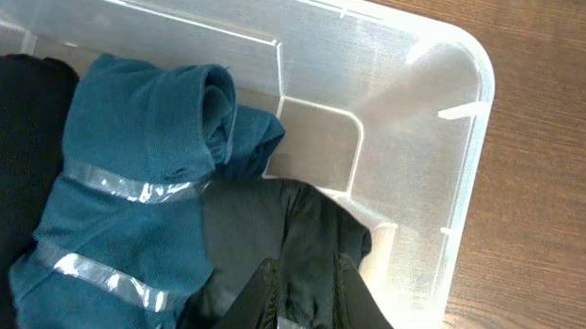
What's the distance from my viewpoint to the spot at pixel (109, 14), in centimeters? 18.0cm
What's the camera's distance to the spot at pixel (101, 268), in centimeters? 18.2cm
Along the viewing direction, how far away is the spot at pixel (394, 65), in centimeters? 16.6cm
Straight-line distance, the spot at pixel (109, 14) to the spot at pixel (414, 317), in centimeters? 23.6cm
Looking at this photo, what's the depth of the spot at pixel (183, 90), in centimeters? 16.5cm
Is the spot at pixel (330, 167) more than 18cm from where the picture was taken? Yes
